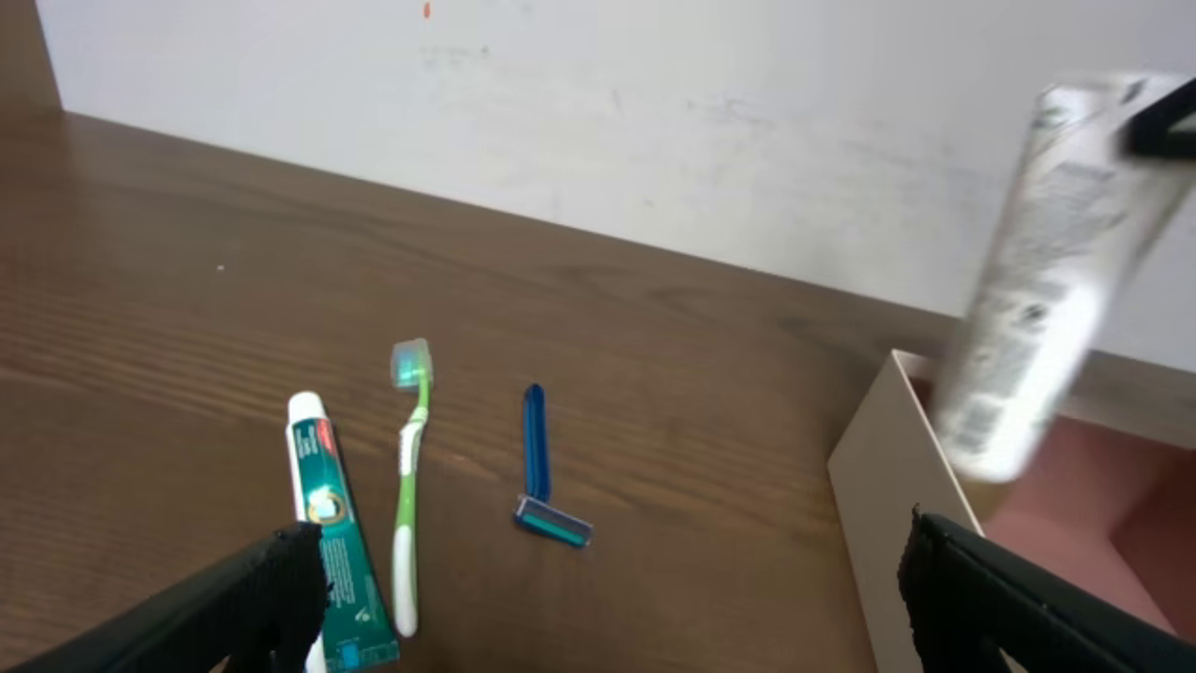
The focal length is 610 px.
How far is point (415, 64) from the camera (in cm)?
54.5
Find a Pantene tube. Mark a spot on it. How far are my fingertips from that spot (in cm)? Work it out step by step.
Where the fingertips would meet: pixel (597, 552), depth ≈ 9.5 cm
Pantene tube: pixel (998, 400), depth ≈ 25.4 cm
Ahead = object depth − fingertip depth = 25.4 − 9.5 = 15.9 cm
Right of the fingertips ≈ 16.8 cm
Down from the fingertips ≈ -0.7 cm
Total distance = √(ahead² + right² + down²) = √(15.9² + 16.8² + (-0.7)²) = 23.1 cm
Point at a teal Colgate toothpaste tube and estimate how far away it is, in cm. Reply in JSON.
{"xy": [355, 645], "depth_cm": 23.0}
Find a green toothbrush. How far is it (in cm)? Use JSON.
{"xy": [413, 356], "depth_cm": 37.2}
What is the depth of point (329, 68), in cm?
55.2
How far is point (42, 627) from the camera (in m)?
0.22
